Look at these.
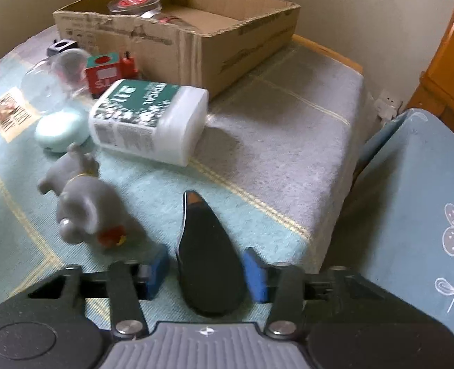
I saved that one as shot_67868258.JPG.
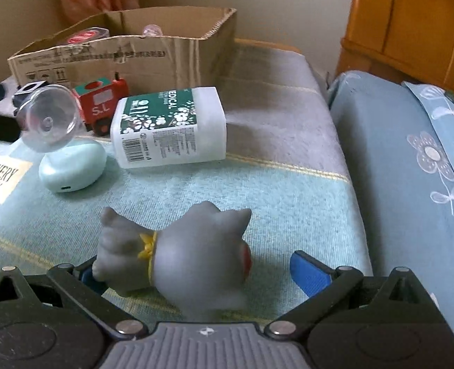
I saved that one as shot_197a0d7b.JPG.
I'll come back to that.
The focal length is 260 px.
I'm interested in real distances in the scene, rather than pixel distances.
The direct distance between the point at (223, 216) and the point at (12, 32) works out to 80 centimeters.
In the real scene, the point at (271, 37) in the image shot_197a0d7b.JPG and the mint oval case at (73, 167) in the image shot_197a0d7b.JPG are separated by 91 centimeters, point to point.
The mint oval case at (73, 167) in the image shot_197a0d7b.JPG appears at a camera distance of 17 centimeters.
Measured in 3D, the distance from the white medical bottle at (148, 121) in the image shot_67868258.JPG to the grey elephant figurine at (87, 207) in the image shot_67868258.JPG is 8 centimeters.
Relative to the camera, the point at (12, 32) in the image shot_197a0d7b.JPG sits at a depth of 44 centimeters.
